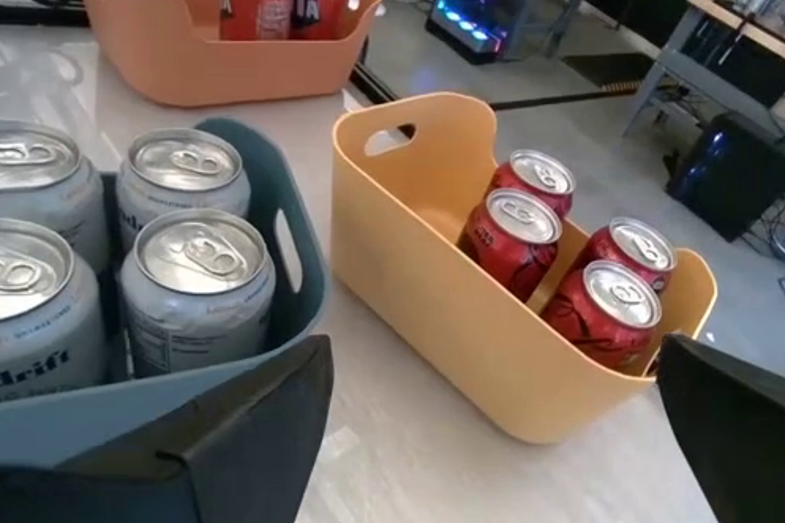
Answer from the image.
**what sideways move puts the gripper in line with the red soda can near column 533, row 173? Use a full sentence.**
Taken left-right from the claw, the red soda can near column 533, row 173 is located 46 mm to the right.

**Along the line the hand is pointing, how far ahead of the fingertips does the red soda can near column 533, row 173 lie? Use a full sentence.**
Only counting the approach direction, the red soda can near column 533, row 173 is forward of the fingertip plane by 295 mm.

